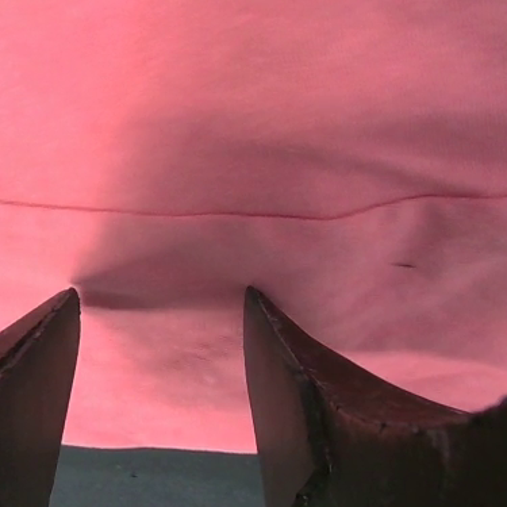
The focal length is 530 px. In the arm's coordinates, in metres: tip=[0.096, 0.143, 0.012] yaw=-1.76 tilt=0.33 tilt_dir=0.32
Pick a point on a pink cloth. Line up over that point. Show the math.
Pink cloth: at (154, 115)
Spot straight below the gripper: (164, 290)
Offset right in the image ≈ -0.002 m
Offset up in the image ≈ 0.053 m
Image right, in the arm's axes = (cos(yaw), sin(yaw)) = (cos(-1.76), sin(-1.76)) = (-0.188, -0.982)
Image up, in the arm's axes = (-sin(yaw), cos(yaw)) = (0.982, -0.188)
Move = offset right × image right + offset up × image up = -0.002 × (-0.188, -0.982) + 0.053 × (0.982, -0.188) = (0.052, -0.008) m
Goal = tip + move = (0.096, 0.143) + (0.052, -0.008) = (0.148, 0.135) m
Distance to move = √(0.052² + (-0.008)²) = 0.053 m
Lined up to begin with (within 0.02 m)? 0.053 ≥ 0.02, so no
